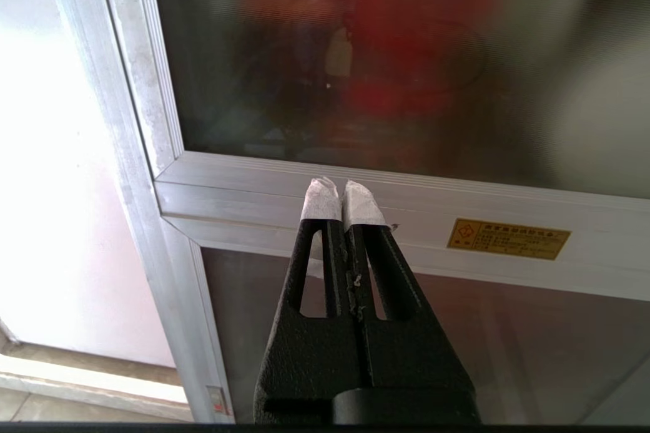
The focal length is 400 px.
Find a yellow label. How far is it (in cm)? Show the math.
Location: (507, 238)
Edge pixels: (451, 232), (563, 246)
Apparent span = √((563 - 451)² + (246 - 232)²) = 113 px
True span ≈ 9.0 cm
Depth = focal length · true span / apparent span = 400 · 9.0 / 113 = 31.9 cm
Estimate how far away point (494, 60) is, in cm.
25.4
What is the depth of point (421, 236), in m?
0.33
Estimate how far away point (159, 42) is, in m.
0.27
